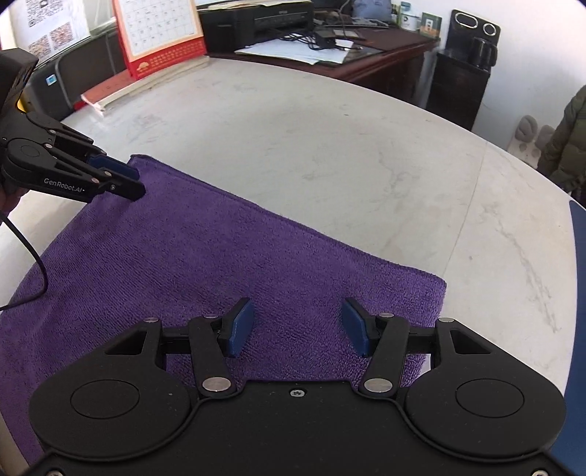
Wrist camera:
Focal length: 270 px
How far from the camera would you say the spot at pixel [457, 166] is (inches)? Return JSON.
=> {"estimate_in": 10}
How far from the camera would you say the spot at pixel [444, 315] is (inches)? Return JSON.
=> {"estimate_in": 6}
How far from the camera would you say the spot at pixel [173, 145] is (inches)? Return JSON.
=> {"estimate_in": 11}
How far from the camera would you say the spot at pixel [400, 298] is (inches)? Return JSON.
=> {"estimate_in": 6}
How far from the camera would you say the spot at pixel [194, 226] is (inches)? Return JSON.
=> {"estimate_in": 7}
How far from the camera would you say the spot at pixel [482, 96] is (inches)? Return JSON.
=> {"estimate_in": 40}
